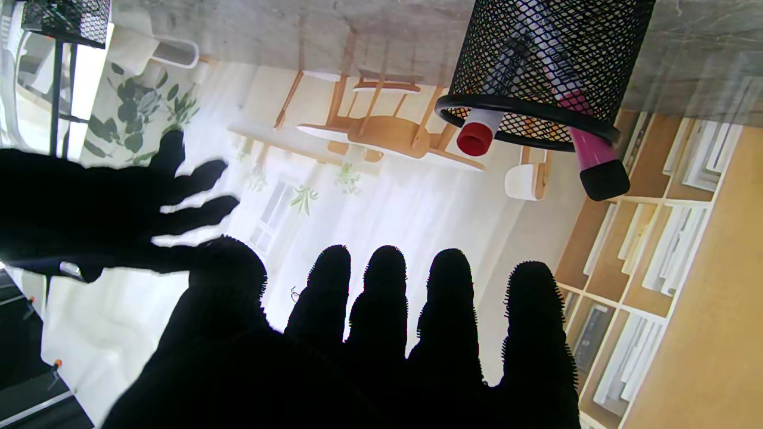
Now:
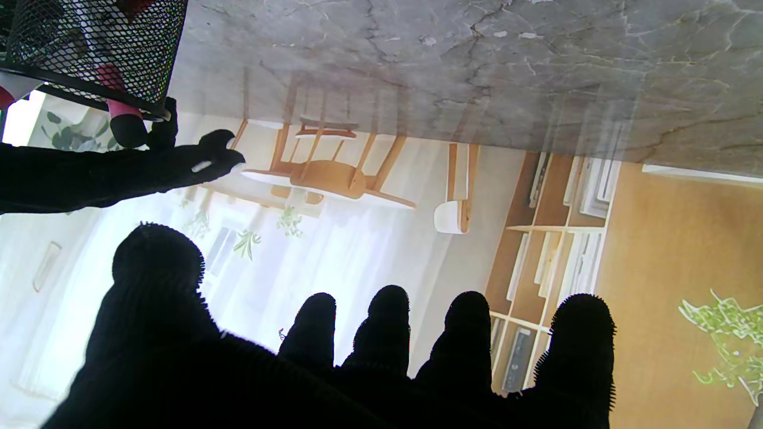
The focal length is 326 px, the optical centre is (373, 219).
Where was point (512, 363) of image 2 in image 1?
[583, 338]
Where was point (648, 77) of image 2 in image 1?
out of view
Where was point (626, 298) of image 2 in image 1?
[728, 282]
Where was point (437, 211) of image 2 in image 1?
[508, 174]
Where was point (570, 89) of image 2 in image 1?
[719, 33]
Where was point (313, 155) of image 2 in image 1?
[373, 110]
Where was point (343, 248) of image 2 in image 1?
[402, 209]
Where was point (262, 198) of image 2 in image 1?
[319, 154]
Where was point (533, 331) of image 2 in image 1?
[610, 308]
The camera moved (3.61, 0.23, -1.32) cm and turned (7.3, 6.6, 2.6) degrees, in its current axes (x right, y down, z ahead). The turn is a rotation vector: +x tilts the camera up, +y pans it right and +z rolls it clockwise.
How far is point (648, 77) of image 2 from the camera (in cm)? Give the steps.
Same point in image 1: out of view, so can't triangulate
Depth ≈ 21.0 cm
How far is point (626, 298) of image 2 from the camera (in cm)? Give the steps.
Same point in image 1: (728, 282)
Lens distortion: too large to triangulate
Depth ≈ 35.8 cm
